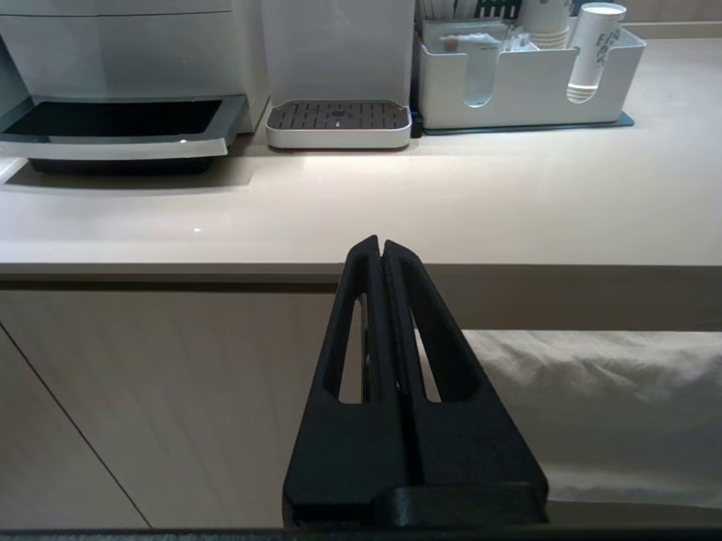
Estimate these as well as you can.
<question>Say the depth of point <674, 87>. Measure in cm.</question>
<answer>78.4 cm</answer>
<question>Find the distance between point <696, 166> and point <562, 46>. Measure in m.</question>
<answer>0.222 m</answer>
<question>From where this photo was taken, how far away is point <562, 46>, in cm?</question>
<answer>64.5 cm</answer>
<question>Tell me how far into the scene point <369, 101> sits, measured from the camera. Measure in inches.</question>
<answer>26.7 in</answer>
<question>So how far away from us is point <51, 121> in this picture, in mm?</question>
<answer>573 mm</answer>
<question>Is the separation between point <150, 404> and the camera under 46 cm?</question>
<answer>no</answer>
